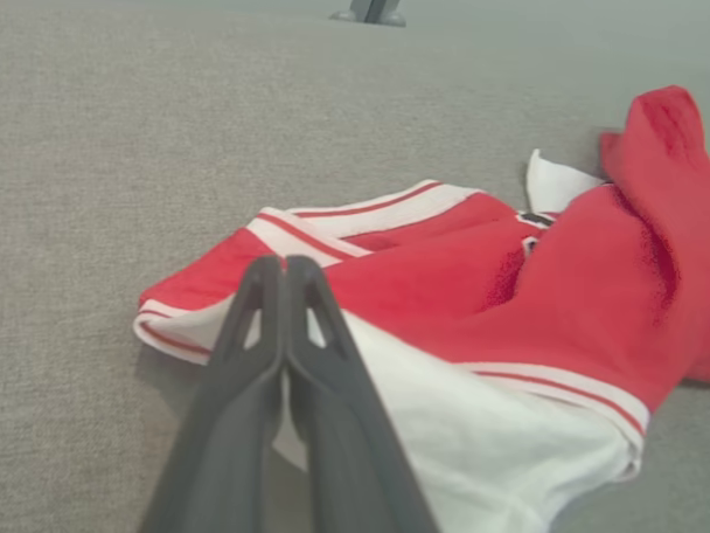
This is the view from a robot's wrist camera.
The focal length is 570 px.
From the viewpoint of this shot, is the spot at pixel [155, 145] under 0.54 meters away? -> Yes.
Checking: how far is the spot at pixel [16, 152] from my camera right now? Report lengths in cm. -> 22.8 centimeters.
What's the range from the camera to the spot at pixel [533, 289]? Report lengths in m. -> 0.206 meters.
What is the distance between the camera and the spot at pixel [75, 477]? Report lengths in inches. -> 6.4 inches.
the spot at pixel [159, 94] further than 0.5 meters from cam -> No.
